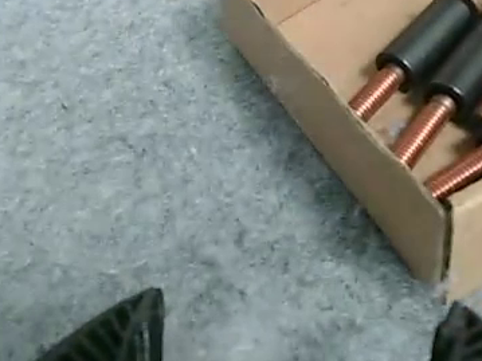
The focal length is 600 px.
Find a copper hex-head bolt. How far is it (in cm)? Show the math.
Location: (432, 34)
Edges: (400, 33), (435, 65)
Span in pixels = √((435 - 400)² + (65 - 33)²) = 47 px
Actual span ≈ 1.7 cm
Depth = focal length × actual span / span in pixels = 600 × 1.7 / 47 = 21.7 cm
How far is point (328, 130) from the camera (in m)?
0.192
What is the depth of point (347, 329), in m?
0.178
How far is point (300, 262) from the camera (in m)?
0.195
